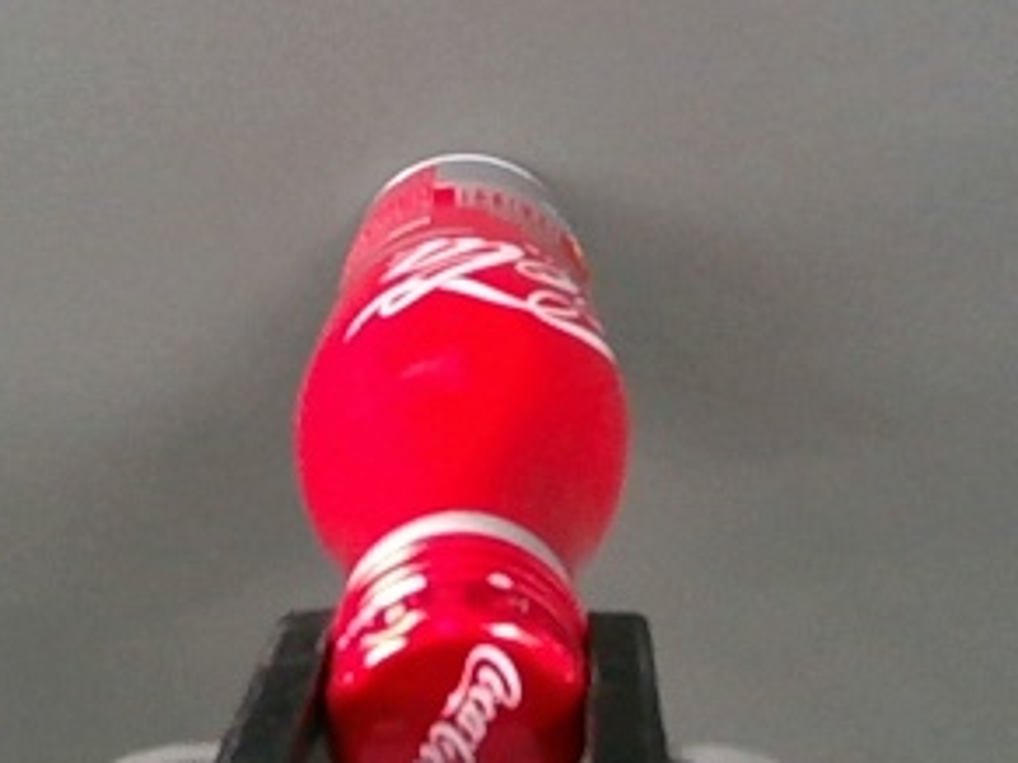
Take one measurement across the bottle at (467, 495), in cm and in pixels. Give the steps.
Actual size: about 4.5 cm
Opposite edges: (306, 495), (617, 495)
Size in the image = 617 - 306 = 311 px
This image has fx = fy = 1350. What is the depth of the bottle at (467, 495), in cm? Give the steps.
Depth = focal length * actual size / size in the image = 1350 * 4.5 / 311 = 19.5 cm
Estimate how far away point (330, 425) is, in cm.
19.7
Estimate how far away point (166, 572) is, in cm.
33.0
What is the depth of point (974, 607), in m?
0.35
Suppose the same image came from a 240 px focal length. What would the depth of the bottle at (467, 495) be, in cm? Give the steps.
Depth = focal length * actual size / size in the image = 240 * 4.5 / 311 = 3.5 cm
